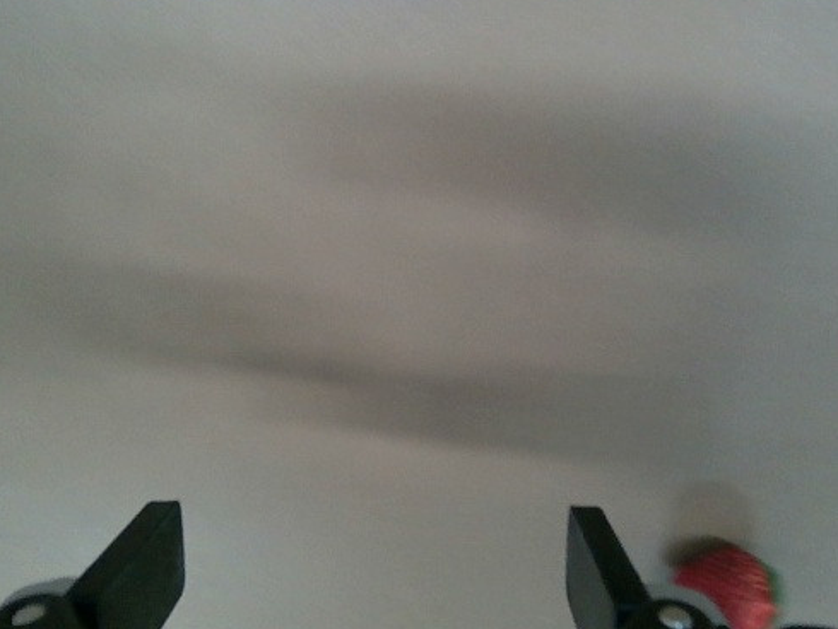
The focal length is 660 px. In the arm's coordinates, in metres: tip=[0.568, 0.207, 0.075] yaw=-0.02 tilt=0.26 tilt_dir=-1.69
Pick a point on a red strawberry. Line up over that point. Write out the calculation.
Red strawberry: pixel (731, 575)
Going straight down, the gripper lands at: (398, 364)
Offset right in the picture ≈ 0.131 m
Offset up in the picture ≈ -0.091 m
Picture right, in the arm's axes = (cos(yaw), sin(yaw)) = (cos(-0.02), sin(-0.02)) = (1.000, -0.020)
Picture up, in the arm's axes = (-sin(yaw), cos(yaw)) = (0.020, 1.000)
Move = offset right × picture right + offset up × picture up = 0.131 × (1.000, -0.020) + (-0.091) × (0.020, 1.000) = (0.129, -0.094) m
Goal = tip + move = (0.568, 0.207) + (0.129, -0.094) = (0.697, 0.113) m
Length of the move = √(0.129² + (-0.094)²) = 0.160 m
Lined up to begin with (within 0.02 m)? 0.160 ≥ 0.02, so no
